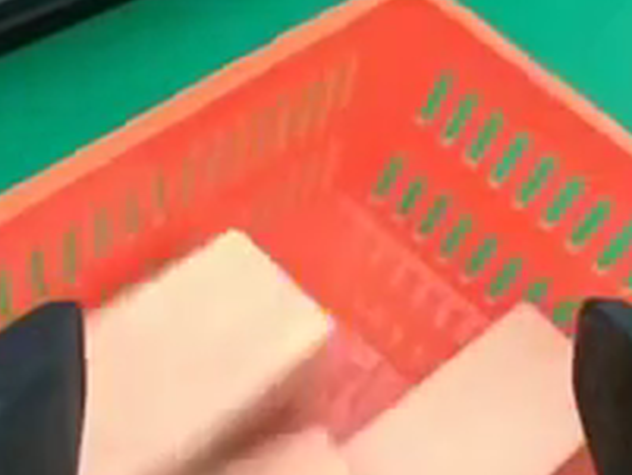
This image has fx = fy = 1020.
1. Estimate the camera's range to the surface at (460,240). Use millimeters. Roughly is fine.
229 millimeters
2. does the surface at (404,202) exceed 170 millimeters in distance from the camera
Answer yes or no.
yes
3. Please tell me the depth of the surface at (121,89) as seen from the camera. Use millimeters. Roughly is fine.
254 millimeters
